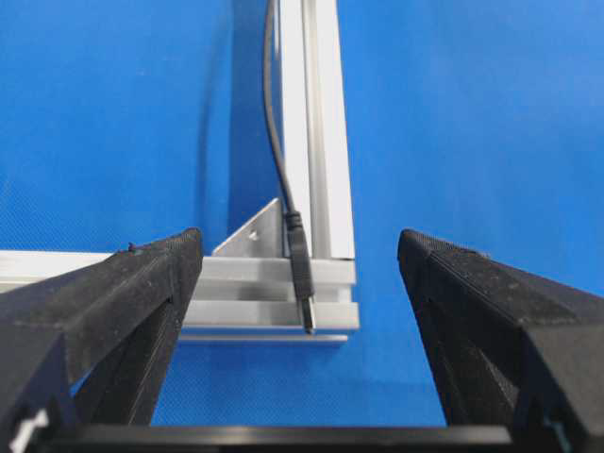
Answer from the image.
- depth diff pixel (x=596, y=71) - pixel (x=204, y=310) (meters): 0.132
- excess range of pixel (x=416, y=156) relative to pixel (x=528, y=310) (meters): 0.211
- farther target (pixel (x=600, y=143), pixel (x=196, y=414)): pixel (x=600, y=143)
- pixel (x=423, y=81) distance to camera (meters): 0.323
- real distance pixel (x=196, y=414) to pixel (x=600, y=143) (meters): 0.255
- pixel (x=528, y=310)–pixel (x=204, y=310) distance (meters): 0.149
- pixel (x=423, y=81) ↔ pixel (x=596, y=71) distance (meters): 0.114
